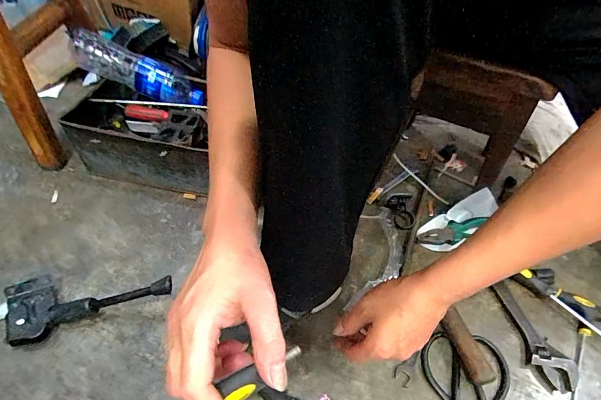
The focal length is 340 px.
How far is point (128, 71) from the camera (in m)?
0.61
